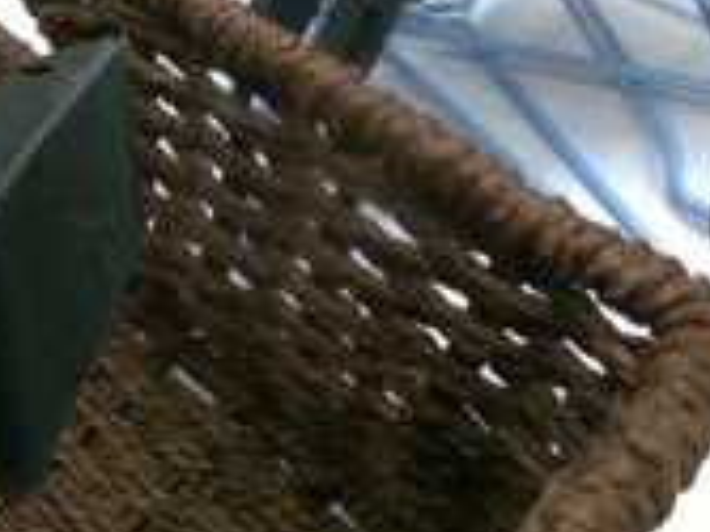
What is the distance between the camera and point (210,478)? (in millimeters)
217
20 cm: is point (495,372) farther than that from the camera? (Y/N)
N
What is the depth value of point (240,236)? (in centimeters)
17.8
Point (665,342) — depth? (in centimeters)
11.0
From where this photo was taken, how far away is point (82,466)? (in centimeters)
21.8
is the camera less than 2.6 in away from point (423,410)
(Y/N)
N
